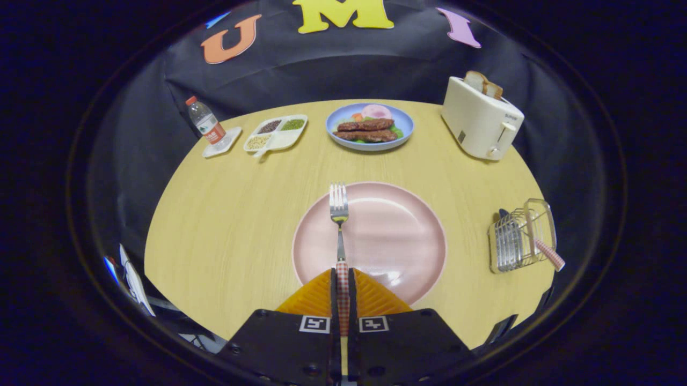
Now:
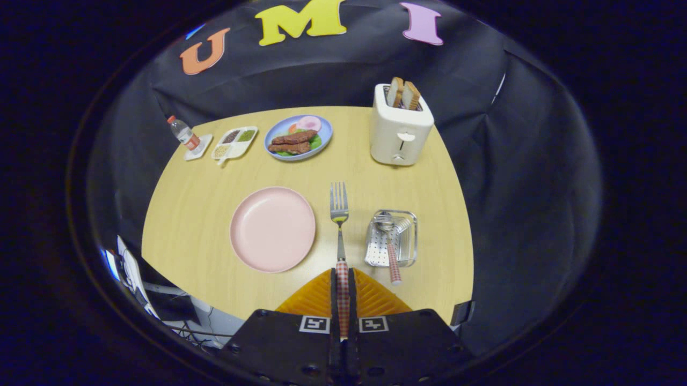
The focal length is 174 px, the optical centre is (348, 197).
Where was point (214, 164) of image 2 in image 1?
[248, 158]
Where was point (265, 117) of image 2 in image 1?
[311, 107]
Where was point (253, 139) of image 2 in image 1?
[304, 127]
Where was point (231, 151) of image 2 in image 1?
[273, 141]
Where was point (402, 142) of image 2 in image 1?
[501, 134]
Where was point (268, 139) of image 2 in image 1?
[331, 125]
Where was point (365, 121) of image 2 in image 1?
[436, 116]
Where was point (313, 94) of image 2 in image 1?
[364, 86]
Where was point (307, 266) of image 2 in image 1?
[431, 295]
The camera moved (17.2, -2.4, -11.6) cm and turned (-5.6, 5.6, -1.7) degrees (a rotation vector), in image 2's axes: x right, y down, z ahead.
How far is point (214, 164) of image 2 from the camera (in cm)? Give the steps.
In image 1: (248, 158)
Lens distortion: too large to triangulate
Depth ≈ 44.2 cm
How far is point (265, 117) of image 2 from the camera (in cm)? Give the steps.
In image 1: (311, 107)
Lens distortion: too large to triangulate
Depth ≈ 55.2 cm
